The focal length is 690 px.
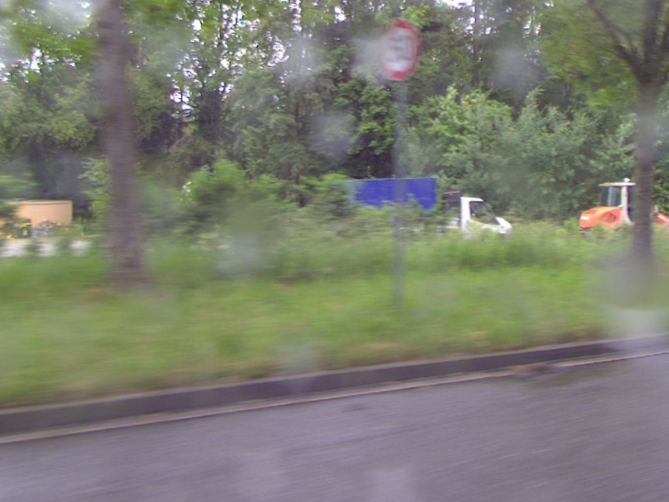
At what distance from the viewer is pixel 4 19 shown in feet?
35.6

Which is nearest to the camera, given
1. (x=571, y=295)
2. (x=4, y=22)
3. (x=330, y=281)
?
(x=571, y=295)

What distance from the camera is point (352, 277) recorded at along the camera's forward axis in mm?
9084

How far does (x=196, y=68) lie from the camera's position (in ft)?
169

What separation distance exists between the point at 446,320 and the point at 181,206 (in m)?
7.95

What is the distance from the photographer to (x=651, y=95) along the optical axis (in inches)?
469

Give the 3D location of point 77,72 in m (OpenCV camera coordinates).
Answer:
(-19.40, -12.91, 50.98)

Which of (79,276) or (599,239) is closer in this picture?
(79,276)

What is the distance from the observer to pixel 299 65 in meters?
39.0

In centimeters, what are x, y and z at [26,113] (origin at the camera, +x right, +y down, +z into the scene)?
(-2295, -983, 5048)

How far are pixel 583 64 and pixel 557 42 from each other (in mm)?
1358

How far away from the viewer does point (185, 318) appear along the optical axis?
21.0 ft

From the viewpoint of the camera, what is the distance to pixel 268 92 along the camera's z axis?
40.4m

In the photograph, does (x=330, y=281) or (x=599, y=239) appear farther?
(x=599, y=239)

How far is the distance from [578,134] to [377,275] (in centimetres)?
2630

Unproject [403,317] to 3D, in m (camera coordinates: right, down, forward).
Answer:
(0.66, 0.61, 6.72)

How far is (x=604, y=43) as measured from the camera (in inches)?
493

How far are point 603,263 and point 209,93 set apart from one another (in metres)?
43.6

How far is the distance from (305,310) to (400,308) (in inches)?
38.4

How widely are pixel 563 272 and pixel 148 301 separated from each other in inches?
230

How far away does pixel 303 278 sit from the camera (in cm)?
921

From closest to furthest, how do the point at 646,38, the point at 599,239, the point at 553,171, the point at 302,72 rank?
the point at 646,38, the point at 599,239, the point at 553,171, the point at 302,72
